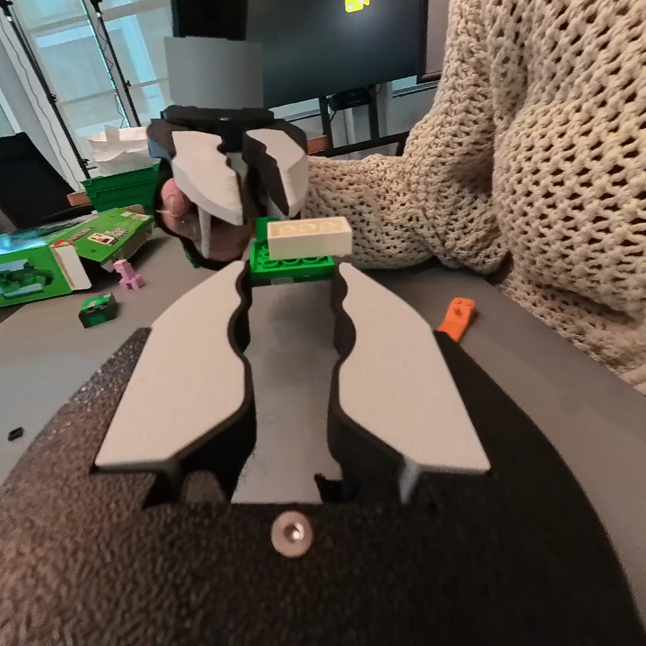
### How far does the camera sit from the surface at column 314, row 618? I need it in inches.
Maybe 1.8 in.

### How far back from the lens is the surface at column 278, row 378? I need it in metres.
Close to 0.252 m.

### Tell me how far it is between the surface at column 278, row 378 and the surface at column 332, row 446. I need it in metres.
About 0.175 m apart.

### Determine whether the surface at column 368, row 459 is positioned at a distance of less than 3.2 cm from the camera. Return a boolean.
False

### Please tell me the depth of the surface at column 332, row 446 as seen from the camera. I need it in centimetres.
Around 8.1 cm.

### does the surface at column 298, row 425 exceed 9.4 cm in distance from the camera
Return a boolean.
True

